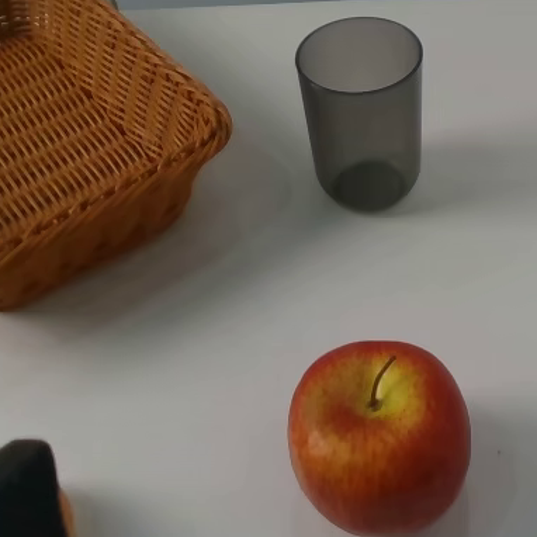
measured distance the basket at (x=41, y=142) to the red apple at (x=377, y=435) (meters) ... 0.342
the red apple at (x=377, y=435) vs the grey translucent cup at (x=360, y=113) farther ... grey translucent cup
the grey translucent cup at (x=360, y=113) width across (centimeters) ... 6.4
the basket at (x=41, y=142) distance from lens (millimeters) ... 560
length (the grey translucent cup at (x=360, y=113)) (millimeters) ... 112
